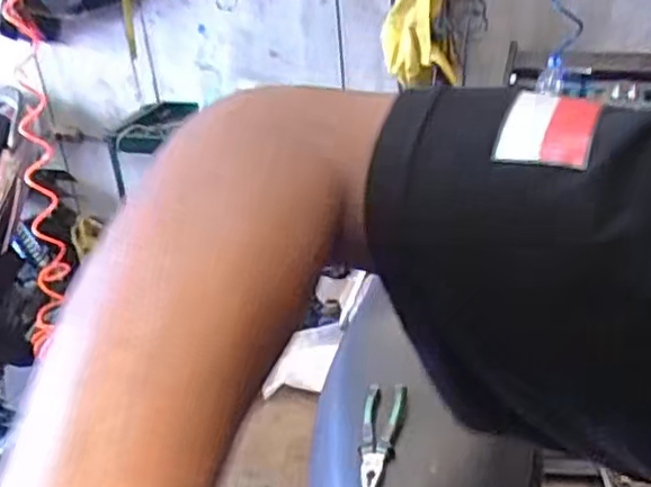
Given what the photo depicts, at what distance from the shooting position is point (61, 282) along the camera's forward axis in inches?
76.40

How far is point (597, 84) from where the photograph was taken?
6.193 ft

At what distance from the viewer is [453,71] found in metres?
2.213

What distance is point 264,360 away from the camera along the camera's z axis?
0.242m

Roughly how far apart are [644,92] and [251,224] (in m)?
1.805

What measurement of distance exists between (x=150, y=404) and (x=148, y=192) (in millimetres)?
80

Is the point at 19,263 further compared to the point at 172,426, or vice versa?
the point at 19,263

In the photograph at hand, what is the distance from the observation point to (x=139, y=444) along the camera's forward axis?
0.576 feet

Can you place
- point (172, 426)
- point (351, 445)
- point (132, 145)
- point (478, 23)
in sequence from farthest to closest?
point (132, 145), point (478, 23), point (351, 445), point (172, 426)

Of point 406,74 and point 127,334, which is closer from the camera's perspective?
point 127,334

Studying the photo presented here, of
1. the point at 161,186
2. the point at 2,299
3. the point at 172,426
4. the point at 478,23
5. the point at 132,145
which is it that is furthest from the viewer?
the point at 132,145

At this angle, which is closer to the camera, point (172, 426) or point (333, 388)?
point (172, 426)

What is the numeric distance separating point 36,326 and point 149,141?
1.017 metres

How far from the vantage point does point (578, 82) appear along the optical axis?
6.313ft

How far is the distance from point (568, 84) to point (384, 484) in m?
1.376

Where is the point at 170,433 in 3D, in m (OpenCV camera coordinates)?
(-0.039, 0.048, 0.181)

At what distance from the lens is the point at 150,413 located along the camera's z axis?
0.591 feet

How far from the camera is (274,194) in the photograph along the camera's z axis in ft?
0.838

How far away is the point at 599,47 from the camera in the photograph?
1.913 meters

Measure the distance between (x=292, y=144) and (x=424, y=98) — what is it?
52mm

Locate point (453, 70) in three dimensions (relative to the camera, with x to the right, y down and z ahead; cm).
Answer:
(39.4, -53.5, 220.0)

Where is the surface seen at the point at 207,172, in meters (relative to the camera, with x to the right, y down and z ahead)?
(-0.040, -0.024, 0.246)
